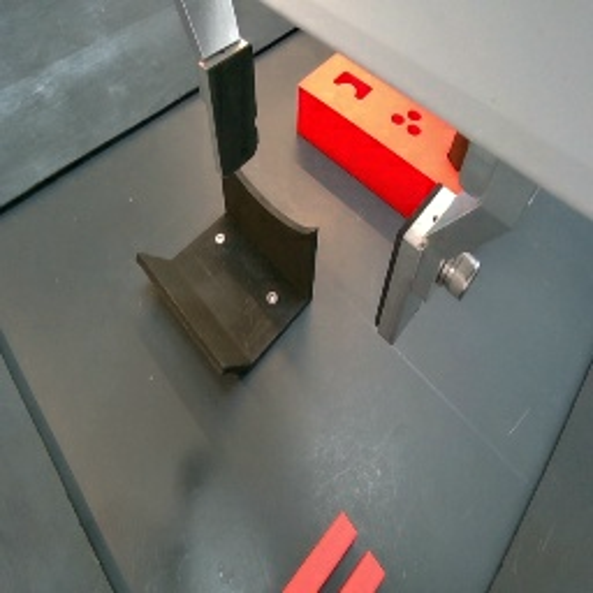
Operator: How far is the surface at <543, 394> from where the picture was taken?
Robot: Around 0.307 m.
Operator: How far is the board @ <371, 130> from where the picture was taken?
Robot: Around 0.379 m.
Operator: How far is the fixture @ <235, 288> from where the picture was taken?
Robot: Around 0.341 m.
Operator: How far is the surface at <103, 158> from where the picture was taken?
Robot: Around 0.428 m.
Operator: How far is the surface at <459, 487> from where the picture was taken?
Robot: Around 0.273 m.
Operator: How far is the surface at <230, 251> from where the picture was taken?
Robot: Around 0.360 m.
